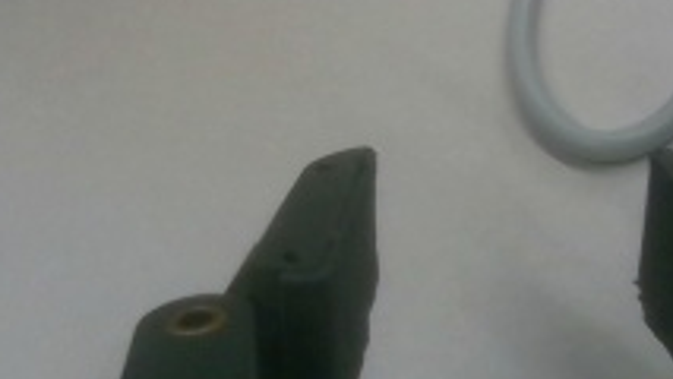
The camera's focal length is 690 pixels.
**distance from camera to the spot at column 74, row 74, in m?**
0.236 m

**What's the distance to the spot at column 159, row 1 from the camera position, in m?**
0.243 m

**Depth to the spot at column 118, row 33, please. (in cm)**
24.0 cm

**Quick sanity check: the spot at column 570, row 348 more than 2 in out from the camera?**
yes

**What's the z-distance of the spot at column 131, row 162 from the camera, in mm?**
207 mm

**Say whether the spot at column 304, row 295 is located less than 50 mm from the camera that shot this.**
no

